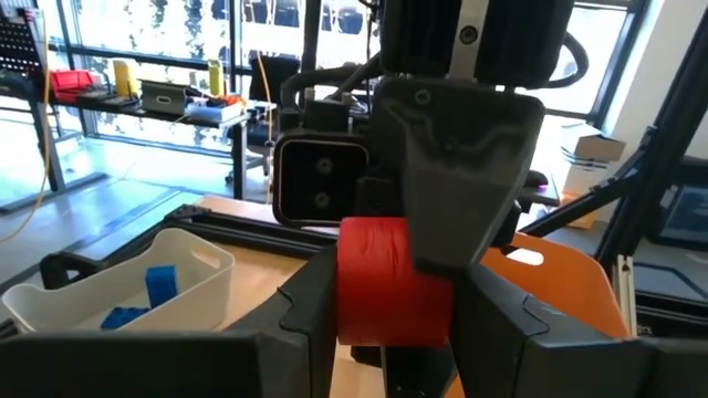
Of the spot at (467, 195) and the spot at (222, 58), the camera is closer to the spot at (467, 195).
The distance from the camera to the spot at (256, 138) comes out to 255 cm.
The camera sees the spot at (1, 333) at a depth of 40 cm.
Of the spot at (196, 22) and the spot at (14, 223), the camera is farther from the spot at (196, 22).
The segment joining the spot at (90, 152) and the spot at (14, 223) has a length of 144 cm.
The real-world distance between the spot at (467, 195) and the spot at (196, 22) is approximately 375 cm.
distance from the spot at (256, 138) to the spot at (1, 333) is roughly 226 cm
The spot at (90, 152) appears at a camera distance of 340 cm.
